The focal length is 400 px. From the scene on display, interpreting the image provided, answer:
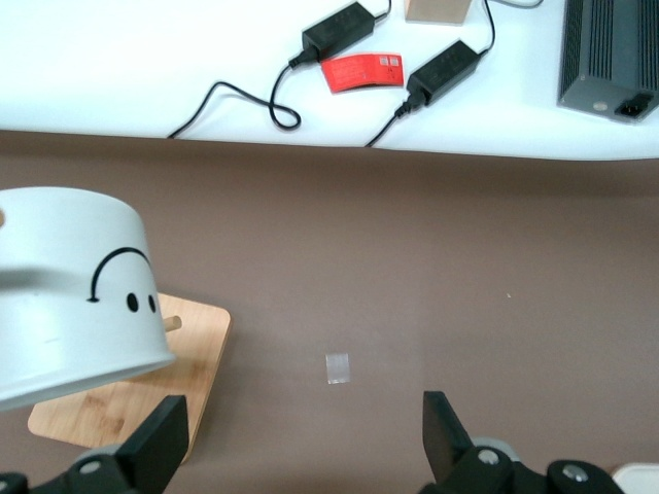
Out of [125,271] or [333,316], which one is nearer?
[125,271]

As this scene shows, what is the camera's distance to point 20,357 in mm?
150

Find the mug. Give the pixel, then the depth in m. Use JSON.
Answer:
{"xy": [71, 300], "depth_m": 0.163}

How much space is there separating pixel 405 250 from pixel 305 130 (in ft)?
0.715

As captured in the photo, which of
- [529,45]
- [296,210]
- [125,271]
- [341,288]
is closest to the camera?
[125,271]

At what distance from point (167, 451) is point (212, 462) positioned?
0.993ft

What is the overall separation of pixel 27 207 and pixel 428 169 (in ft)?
1.468

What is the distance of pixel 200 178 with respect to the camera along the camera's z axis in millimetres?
503

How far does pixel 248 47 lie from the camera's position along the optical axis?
59.5 centimetres

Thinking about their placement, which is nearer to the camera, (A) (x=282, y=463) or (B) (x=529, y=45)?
(A) (x=282, y=463)

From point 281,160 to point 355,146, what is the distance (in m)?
0.100

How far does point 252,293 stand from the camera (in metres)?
0.453

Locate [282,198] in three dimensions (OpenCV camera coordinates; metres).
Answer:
(-0.063, -0.067, 0.499)

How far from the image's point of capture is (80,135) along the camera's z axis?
0.518m

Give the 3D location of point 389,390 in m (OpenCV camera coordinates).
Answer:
(0.061, 0.148, 0.423)

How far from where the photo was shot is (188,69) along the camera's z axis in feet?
1.886

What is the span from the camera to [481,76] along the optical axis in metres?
0.599

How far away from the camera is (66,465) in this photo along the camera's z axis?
385 mm
